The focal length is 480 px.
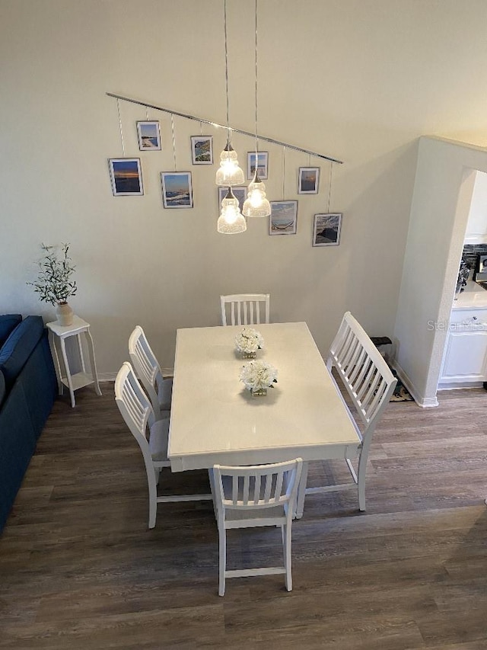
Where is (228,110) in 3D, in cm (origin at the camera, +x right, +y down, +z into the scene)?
(-11, -161, 363)

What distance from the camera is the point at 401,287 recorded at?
4.39 meters

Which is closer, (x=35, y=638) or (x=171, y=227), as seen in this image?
(x=35, y=638)

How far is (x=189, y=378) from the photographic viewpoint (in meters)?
3.07

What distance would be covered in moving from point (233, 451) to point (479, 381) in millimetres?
2794

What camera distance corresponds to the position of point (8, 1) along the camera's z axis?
10.7 feet

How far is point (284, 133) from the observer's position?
375 centimetres

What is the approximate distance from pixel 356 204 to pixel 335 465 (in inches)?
83.6

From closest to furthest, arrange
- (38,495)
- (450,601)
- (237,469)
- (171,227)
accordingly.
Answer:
(237,469)
(450,601)
(38,495)
(171,227)

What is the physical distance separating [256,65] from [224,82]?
10.3 inches

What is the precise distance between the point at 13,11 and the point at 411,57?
283 centimetres

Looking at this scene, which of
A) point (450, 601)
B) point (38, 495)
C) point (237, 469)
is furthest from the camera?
point (38, 495)

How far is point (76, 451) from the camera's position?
3666mm

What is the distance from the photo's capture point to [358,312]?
14.7 ft

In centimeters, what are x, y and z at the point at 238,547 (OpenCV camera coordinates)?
(-3, 133, 288)

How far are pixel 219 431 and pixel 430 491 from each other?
1.63m

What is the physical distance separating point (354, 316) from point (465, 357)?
100cm

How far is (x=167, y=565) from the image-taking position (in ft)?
9.14

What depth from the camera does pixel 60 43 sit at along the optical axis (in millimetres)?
3377

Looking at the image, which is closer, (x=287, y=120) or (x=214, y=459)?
(x=214, y=459)

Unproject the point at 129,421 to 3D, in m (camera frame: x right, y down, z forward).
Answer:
(-0.62, 0.53, 2.62)

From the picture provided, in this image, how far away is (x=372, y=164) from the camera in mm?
3914
